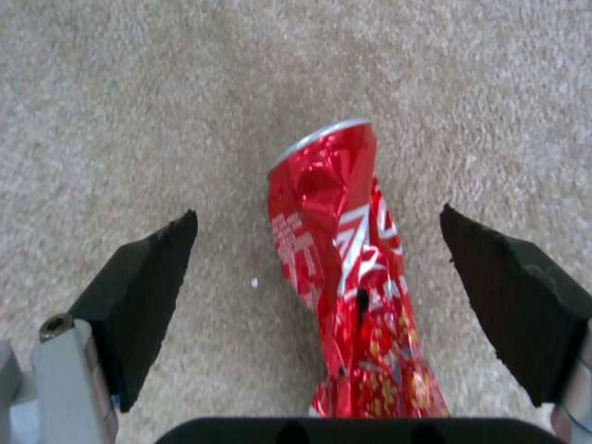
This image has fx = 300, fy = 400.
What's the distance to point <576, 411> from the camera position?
72 millimeters
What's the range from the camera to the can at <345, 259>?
121 millimeters
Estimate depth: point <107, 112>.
164 millimeters
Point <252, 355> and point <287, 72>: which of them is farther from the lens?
point <287, 72>
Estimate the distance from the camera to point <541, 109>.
199 millimeters
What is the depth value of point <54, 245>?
148 millimeters
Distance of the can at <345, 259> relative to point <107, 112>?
142 millimeters
